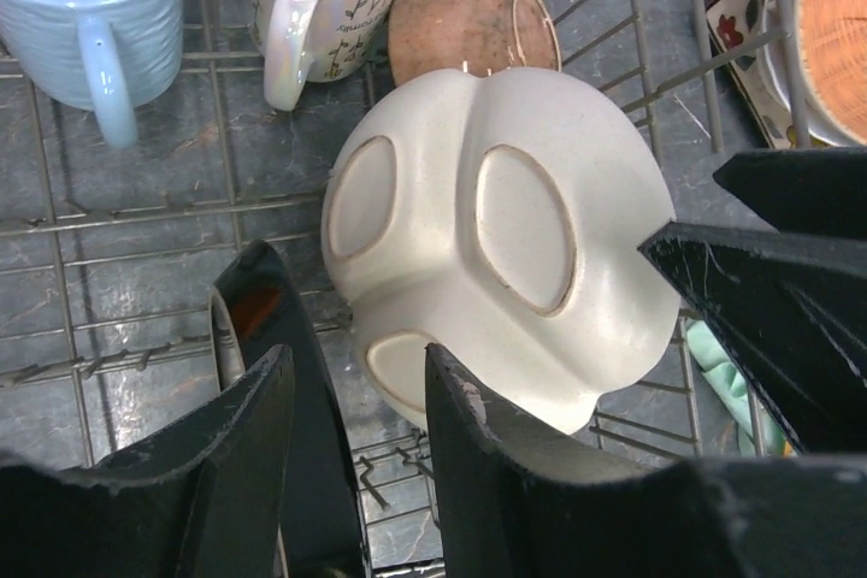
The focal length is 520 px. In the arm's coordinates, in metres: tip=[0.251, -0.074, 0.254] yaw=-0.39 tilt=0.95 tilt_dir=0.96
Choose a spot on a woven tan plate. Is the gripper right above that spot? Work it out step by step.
Woven tan plate: pixel (478, 36)
Going straight down, the gripper lands at: (265, 328)
Offset right in the image ≈ 0.100 m
Offset up in the image ≈ 0.161 m
Image right, in the arm's axes = (cos(yaw), sin(yaw)) = (cos(-0.39), sin(-0.39)) = (0.925, -0.380)
Image up, in the arm's axes = (-sin(yaw), cos(yaw)) = (0.380, 0.925)
Move = offset right × image right + offset up × image up = 0.100 × (0.925, -0.380) + 0.161 × (0.380, 0.925) = (0.154, 0.111) m
Goal = tip + move = (0.251, -0.074) + (0.154, 0.111) = (0.405, 0.037) m
Distance to move = √(0.154² + 0.111²) = 0.190 m
Lined up (within 0.02 m)? 0.190 ≥ 0.02, so no
